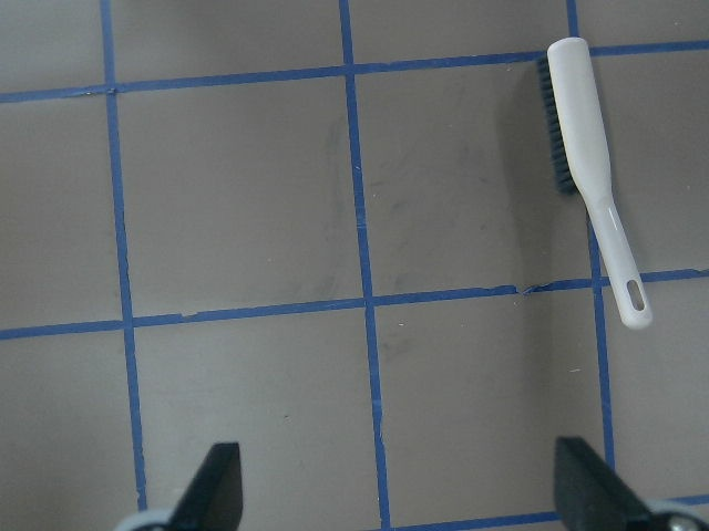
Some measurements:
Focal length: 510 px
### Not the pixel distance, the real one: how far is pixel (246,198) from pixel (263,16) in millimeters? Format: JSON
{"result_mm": 189}

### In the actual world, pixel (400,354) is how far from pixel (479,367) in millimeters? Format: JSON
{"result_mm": 83}

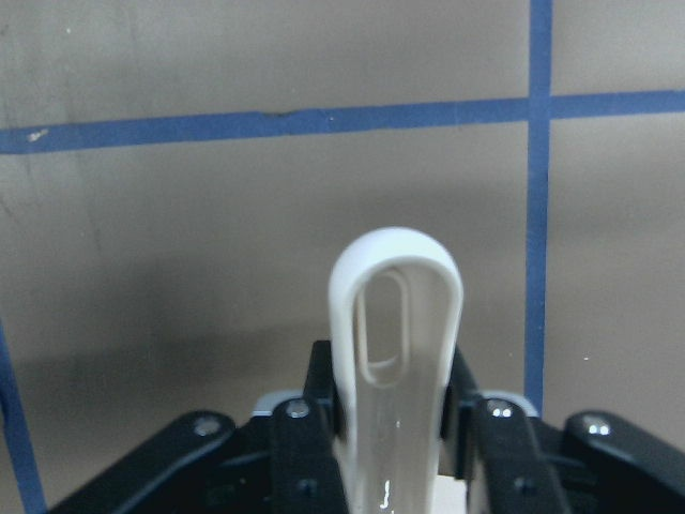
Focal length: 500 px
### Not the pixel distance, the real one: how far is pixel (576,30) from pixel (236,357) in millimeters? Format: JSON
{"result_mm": 200}

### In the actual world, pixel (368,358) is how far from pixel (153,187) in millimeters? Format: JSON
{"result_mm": 116}

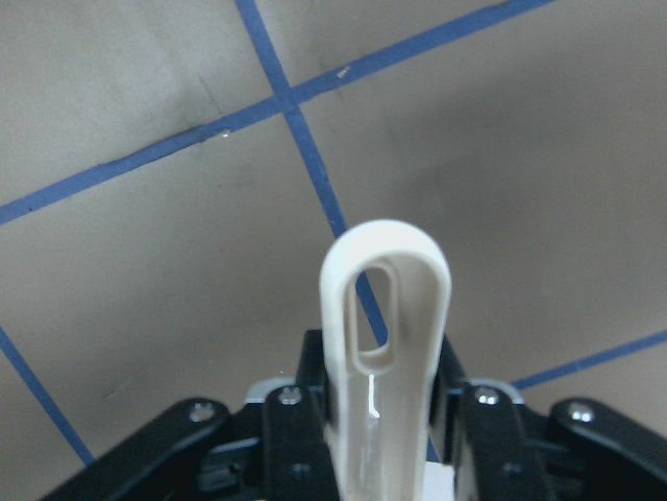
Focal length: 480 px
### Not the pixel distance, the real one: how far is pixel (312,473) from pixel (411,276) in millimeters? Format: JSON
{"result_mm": 63}

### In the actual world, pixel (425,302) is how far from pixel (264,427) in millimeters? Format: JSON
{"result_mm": 57}

